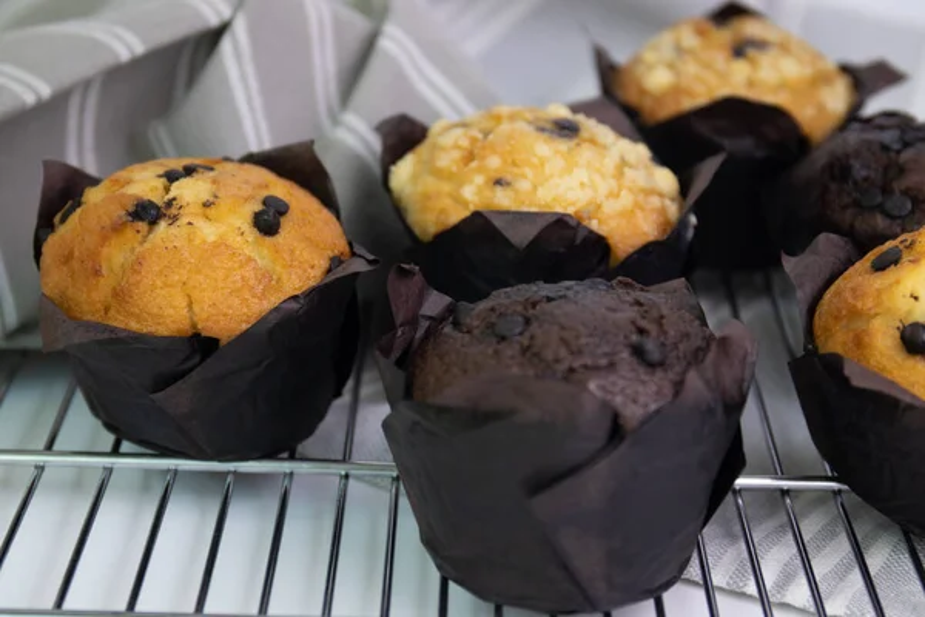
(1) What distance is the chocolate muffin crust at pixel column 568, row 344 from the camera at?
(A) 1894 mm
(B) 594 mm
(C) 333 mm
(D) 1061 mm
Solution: C
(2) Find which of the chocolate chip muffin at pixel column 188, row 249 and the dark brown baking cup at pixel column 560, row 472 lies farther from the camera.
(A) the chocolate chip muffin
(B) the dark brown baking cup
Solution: A
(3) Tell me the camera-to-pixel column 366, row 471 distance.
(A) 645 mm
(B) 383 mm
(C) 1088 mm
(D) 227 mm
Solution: B
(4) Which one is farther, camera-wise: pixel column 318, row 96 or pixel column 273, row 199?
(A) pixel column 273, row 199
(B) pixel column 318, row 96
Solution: B
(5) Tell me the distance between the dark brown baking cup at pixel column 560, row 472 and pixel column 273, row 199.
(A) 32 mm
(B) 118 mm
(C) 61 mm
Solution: B
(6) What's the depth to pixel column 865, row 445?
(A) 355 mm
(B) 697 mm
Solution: A
